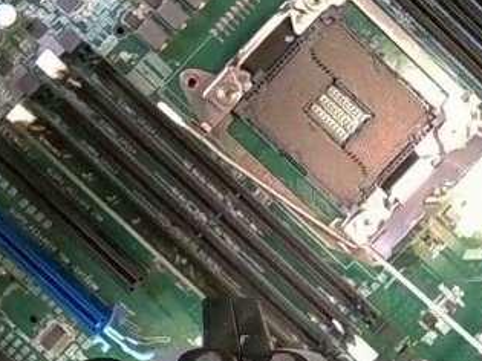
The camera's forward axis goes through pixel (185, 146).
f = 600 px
Determine the vector, in inches, from the camera's origin to the square processor socket, with components along x right, y up, z backward. (2.1, 0.6, -8.7)
